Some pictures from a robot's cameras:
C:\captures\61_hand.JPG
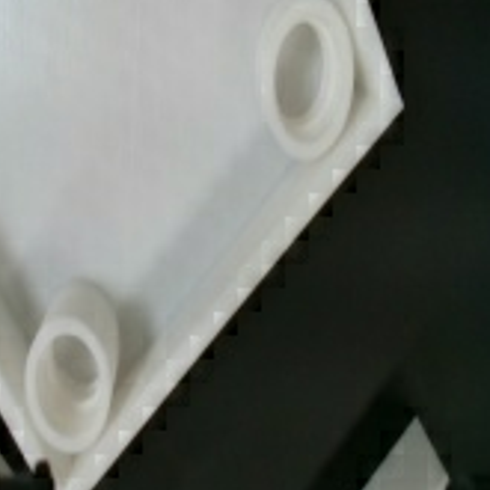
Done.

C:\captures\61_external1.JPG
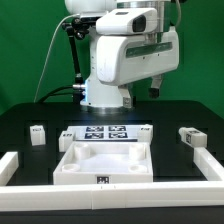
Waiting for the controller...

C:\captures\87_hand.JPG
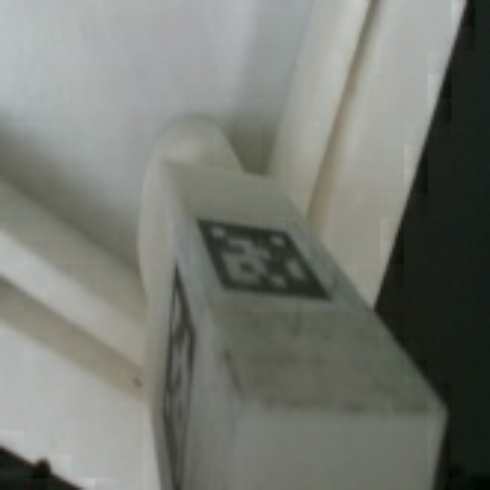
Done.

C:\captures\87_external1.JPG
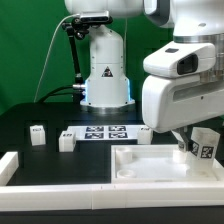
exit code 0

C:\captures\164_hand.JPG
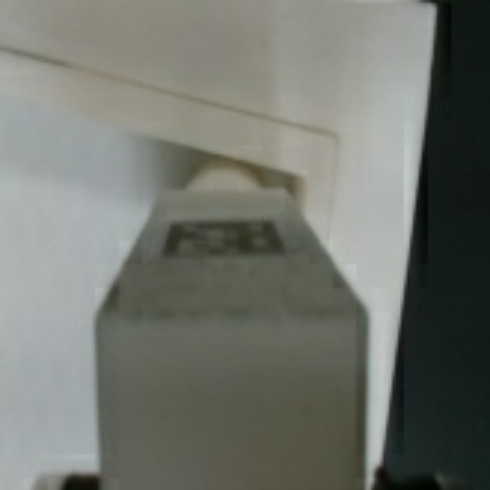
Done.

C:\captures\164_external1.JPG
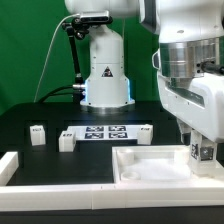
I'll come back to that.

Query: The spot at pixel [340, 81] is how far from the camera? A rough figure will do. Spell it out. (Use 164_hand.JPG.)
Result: twelve centimetres
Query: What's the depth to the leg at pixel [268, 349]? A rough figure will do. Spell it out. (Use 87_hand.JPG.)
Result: six centimetres
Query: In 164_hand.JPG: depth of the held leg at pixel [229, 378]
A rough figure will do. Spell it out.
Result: five centimetres
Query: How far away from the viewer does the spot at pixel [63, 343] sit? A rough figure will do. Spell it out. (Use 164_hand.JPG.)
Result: fifteen centimetres
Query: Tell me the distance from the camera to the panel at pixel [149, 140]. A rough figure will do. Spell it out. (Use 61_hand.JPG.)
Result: nineteen centimetres
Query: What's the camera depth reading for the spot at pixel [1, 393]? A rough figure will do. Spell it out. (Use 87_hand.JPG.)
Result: twelve centimetres
